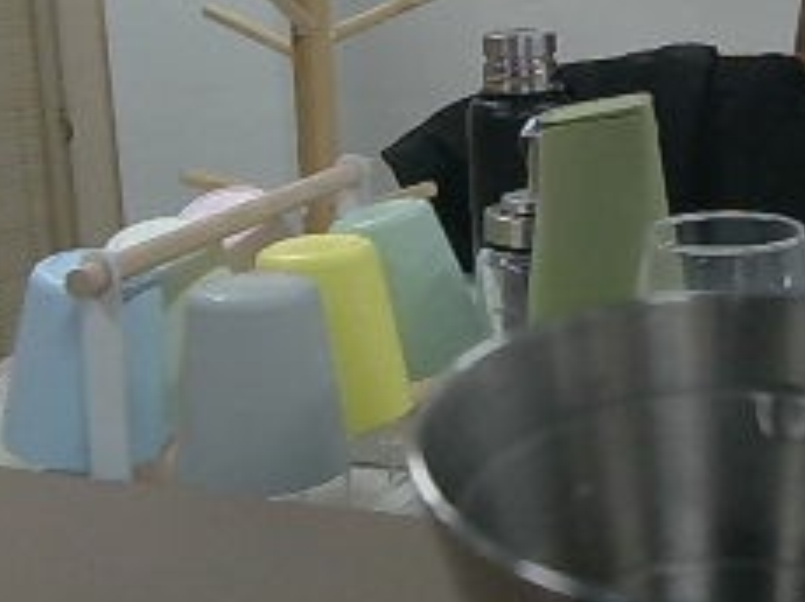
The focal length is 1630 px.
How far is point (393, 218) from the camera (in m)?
0.822
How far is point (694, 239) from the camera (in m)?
0.638
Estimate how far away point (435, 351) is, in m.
0.816
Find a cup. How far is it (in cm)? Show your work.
Pixel: (260, 404)
Edge pixels: (180, 383), (334, 383)
Span in the image = 334 - 180 = 154 px
Physical span: about 6.4 cm
Distance = focal length * physical span / span in the image = 1630 * 6.4 / 154 = 67.7 cm
